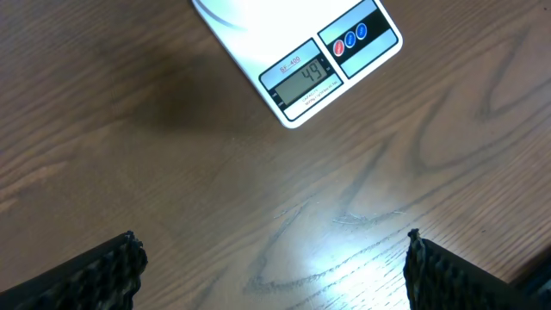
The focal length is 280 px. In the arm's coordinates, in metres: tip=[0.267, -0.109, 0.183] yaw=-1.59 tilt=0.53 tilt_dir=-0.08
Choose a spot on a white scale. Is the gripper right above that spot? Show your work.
White scale: pixel (306, 46)
Going straight down, the gripper lands at: (269, 203)
Error right in the image ~ 0.034 m
Error up in the image ~ 0.154 m
Image right, in the arm's axes = (cos(yaw), sin(yaw)) = (cos(-1.59), sin(-1.59)) = (-0.019, -1.000)
Image up, in the arm's axes = (-sin(yaw), cos(yaw)) = (1.000, -0.019)
Move = error right * image right + error up * image up = 0.034 * (-0.019, -1.000) + 0.154 * (1.000, -0.019) = (0.153, -0.037) m
New position = tip + move = (0.267, -0.109) + (0.153, -0.037) = (0.420, -0.146) m
Distance to move = sqrt(0.153**2 + (-0.037)**2) = 0.157 m
Lined up (within 0.02 m)? 0.157 >= 0.02, so no
